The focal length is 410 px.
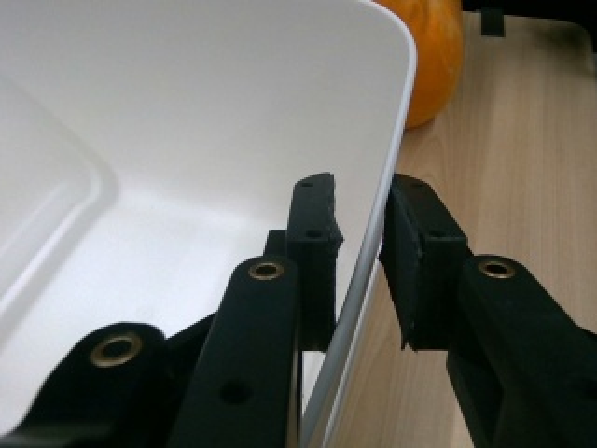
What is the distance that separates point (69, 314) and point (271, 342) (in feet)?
0.709

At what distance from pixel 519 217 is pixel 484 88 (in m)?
0.125

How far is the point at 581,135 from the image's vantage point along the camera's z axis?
27.8cm

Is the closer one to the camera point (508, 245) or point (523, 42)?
point (508, 245)

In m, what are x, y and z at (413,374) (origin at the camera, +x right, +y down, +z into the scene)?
(0.060, 0.079, 0.208)

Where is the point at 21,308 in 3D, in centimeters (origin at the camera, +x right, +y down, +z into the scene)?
(-15.4, 4.8, 24.0)

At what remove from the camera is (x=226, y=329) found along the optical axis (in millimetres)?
63

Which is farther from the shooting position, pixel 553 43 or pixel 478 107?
pixel 553 43

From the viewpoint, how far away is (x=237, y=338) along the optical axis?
0.201ft

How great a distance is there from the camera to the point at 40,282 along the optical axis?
24.8 cm

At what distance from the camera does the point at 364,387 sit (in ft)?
0.680

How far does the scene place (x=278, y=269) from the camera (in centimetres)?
7.6

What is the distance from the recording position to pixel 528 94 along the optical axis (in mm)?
306

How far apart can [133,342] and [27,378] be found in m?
0.200

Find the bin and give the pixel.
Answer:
(127,187)

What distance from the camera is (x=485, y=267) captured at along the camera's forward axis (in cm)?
7.3

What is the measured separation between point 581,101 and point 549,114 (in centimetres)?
3.2

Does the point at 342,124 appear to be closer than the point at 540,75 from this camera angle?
Yes
